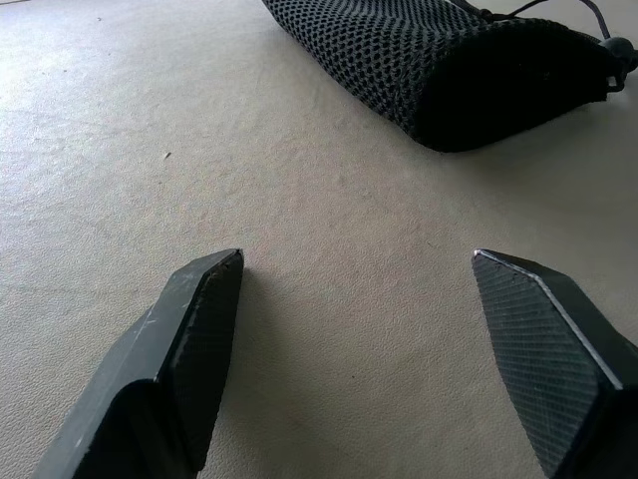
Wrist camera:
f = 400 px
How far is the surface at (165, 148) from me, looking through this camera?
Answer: Approx. 137 mm
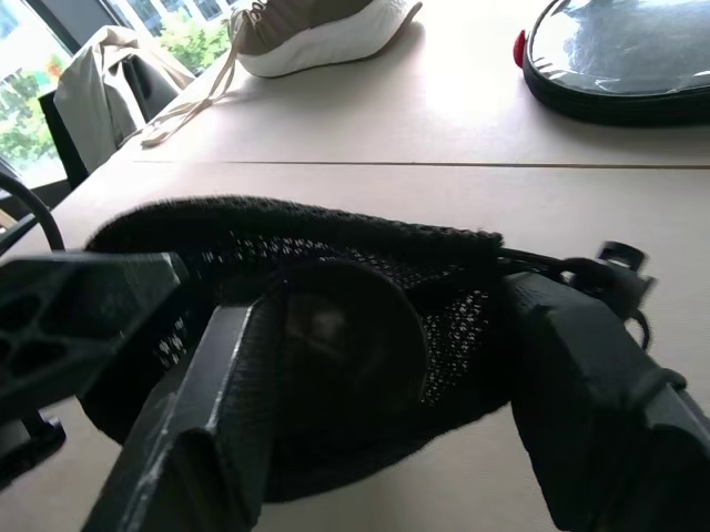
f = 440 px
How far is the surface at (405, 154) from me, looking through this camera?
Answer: Approx. 285 mm
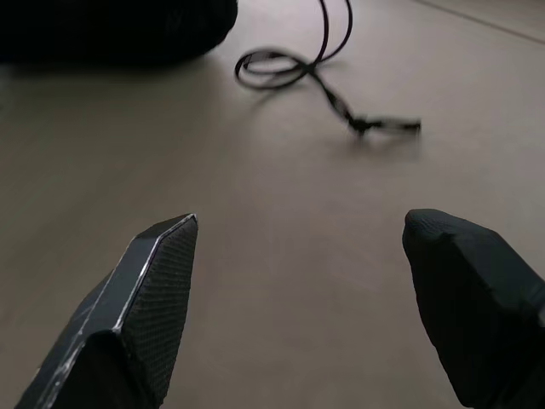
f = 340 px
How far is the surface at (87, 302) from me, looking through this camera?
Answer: Approx. 60 mm
